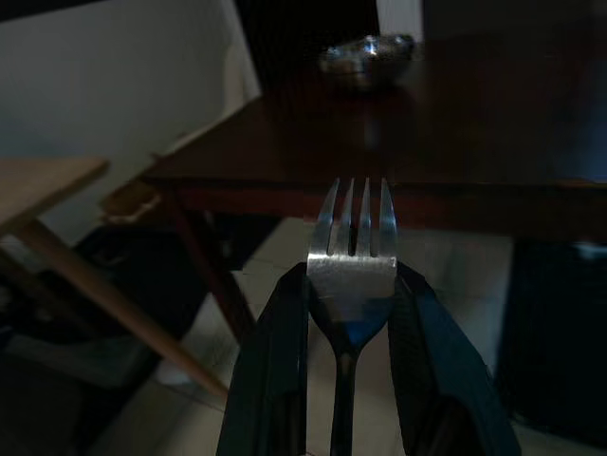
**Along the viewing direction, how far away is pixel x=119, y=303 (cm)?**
roughly 80 cm

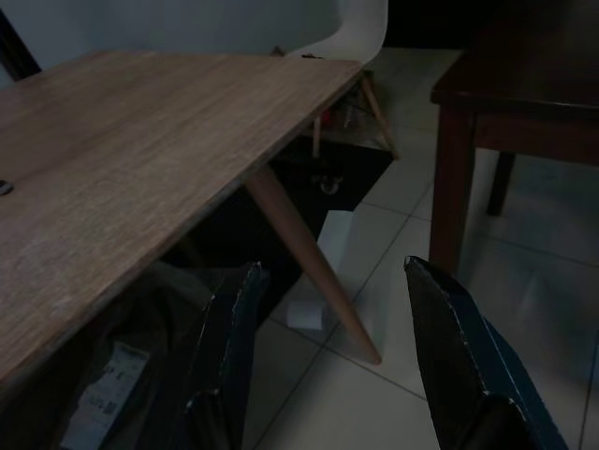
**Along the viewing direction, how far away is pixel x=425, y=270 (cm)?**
roughly 10 cm

